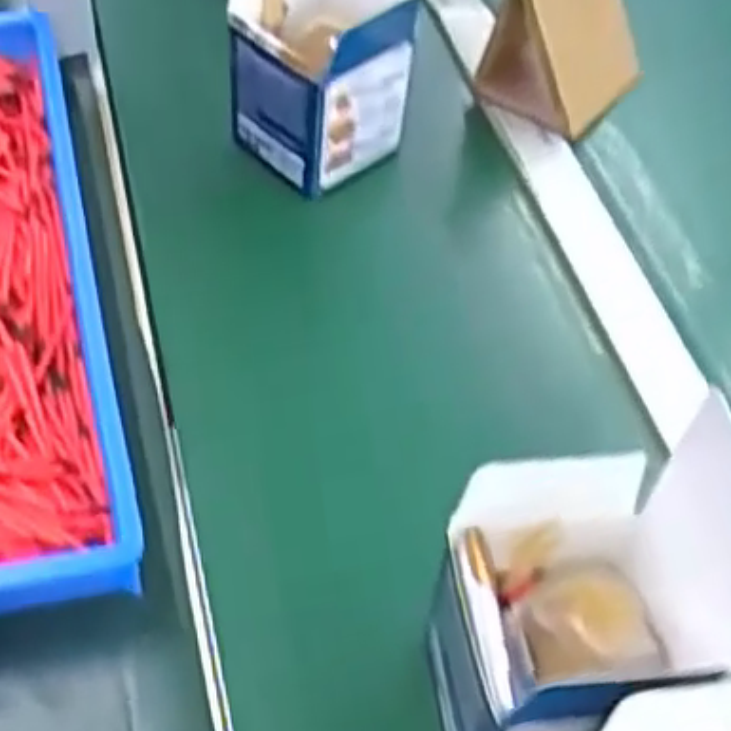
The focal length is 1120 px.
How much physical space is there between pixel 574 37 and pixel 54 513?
457 mm

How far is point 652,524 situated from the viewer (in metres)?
0.471

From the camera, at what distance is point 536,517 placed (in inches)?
18.47

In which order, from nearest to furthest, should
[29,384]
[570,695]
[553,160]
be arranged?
1. [570,695]
2. [29,384]
3. [553,160]

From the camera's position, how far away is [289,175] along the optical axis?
72.7 cm

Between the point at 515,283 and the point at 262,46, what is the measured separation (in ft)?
0.688

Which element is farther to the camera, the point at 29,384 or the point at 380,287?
the point at 380,287

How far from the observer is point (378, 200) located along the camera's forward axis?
2.369 feet

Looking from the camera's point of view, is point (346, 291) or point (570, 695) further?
point (346, 291)

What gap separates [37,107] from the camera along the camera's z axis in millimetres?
722

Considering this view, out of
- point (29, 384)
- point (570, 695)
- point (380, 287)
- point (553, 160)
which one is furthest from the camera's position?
point (553, 160)

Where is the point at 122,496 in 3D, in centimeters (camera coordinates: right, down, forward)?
(-11.7, 6.2, 53.0)

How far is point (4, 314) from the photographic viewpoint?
0.600 meters

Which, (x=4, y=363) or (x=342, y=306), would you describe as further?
(x=342, y=306)

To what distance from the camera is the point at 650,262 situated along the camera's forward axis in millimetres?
769

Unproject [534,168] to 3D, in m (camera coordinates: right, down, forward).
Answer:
(0.110, -0.130, 0.739)

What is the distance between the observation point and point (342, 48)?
0.648 m

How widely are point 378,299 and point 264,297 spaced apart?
0.255ft

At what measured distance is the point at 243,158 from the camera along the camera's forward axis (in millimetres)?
768

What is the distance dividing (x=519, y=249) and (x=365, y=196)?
10.8cm

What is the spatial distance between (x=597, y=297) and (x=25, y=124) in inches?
16.05

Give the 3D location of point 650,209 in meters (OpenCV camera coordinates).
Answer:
(0.186, -0.103, 0.746)

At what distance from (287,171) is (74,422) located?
247 millimetres
